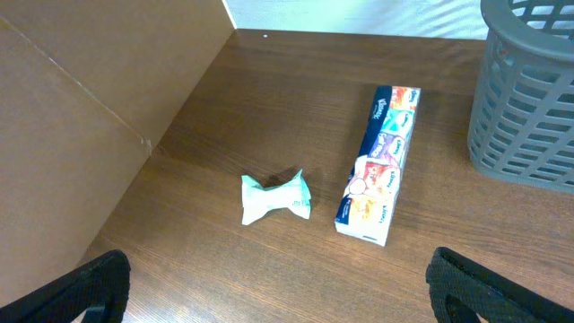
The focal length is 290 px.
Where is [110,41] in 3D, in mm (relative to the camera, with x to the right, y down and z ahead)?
(-320, -218, 521)

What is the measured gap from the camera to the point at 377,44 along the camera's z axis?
2.112ft

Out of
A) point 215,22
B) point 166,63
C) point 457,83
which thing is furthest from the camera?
point 215,22

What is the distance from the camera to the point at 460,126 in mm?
495

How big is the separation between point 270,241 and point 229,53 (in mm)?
525

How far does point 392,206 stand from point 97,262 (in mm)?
380

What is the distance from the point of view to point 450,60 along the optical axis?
0.568 m

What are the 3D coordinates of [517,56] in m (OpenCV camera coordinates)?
(0.192, -0.089, 0.241)

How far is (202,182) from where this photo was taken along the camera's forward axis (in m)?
0.579

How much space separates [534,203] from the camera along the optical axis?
40.8cm

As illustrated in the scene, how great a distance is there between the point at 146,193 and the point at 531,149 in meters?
0.639

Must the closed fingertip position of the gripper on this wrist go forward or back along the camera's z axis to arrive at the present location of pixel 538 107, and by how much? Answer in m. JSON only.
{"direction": "forward", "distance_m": 0.174}

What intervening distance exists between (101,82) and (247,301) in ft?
1.497

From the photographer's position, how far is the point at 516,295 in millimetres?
63

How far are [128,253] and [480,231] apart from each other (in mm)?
591

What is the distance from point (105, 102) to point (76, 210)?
0.676 ft

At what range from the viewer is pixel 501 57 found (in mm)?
265

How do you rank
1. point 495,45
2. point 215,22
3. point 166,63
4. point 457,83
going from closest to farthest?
point 495,45, point 457,83, point 166,63, point 215,22

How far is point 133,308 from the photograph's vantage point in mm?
486

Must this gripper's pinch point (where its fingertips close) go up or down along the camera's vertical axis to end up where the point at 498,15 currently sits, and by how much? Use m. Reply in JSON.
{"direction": "up", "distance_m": 0.153}

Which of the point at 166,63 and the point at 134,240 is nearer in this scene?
the point at 134,240

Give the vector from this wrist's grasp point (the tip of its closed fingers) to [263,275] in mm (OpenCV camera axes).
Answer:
(-38, 144, 362)

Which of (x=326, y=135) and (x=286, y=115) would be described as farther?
(x=286, y=115)

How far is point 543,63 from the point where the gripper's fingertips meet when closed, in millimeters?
270

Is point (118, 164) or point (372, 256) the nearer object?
point (372, 256)

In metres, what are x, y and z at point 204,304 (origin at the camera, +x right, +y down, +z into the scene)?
(-0.133, 0.225, 0.459)

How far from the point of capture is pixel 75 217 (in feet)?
1.758
